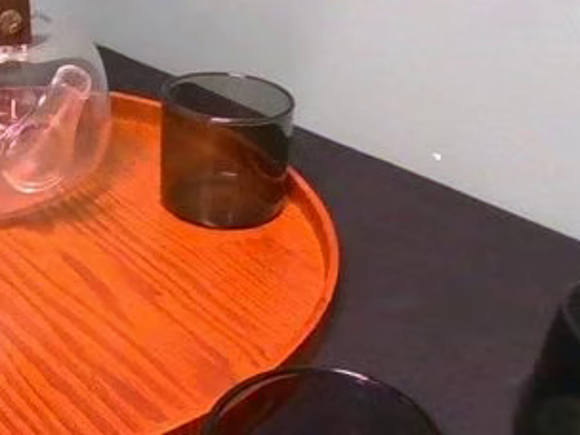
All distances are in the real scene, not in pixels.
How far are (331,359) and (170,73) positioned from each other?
370mm

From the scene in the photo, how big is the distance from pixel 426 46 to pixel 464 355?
0.742ft

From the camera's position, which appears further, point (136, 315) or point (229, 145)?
point (229, 145)

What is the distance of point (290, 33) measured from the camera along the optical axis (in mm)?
537

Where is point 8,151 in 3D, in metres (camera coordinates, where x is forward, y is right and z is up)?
(0.342, -0.123, 0.028)

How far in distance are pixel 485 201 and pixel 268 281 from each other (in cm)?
19.3

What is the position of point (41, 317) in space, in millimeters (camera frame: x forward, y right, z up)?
(309, -102, -41)

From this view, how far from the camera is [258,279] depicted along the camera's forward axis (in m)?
0.353

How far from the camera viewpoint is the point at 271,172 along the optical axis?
38.6 cm

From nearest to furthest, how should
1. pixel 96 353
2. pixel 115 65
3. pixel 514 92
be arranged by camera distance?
pixel 96 353
pixel 514 92
pixel 115 65

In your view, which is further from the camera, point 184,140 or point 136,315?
point 184,140

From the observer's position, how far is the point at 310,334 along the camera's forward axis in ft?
0.986

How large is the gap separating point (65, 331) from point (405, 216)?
0.697ft

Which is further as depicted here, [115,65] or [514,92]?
[115,65]

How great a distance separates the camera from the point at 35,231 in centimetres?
36.7

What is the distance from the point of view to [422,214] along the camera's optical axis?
44.4cm

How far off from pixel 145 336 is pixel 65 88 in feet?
0.416

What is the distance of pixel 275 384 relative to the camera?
21.3cm

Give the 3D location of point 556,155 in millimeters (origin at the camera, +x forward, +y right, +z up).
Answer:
(447, 158, 36)

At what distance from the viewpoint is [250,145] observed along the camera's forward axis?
372 mm

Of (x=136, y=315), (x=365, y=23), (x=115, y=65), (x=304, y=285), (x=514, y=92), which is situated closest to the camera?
(x=136, y=315)

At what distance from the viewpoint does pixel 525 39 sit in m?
0.440

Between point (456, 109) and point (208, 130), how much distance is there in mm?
181
